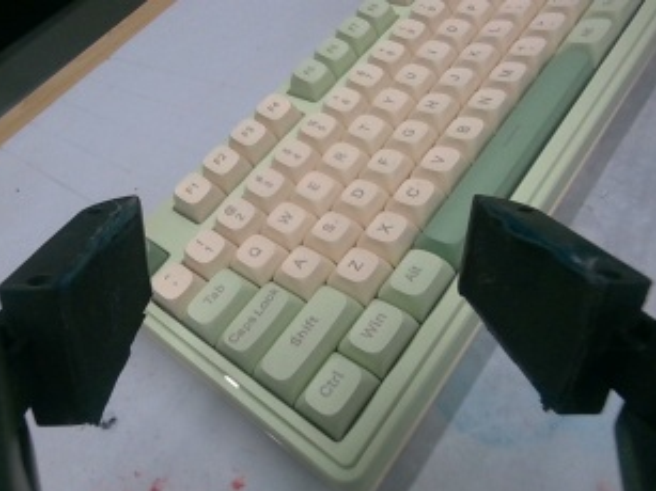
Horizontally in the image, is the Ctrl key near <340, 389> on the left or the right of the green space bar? Left.
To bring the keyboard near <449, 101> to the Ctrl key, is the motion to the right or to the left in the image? Left.
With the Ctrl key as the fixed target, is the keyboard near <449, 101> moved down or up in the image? Down.
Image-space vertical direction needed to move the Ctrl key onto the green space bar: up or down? Up.
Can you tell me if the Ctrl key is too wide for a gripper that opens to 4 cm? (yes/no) No.
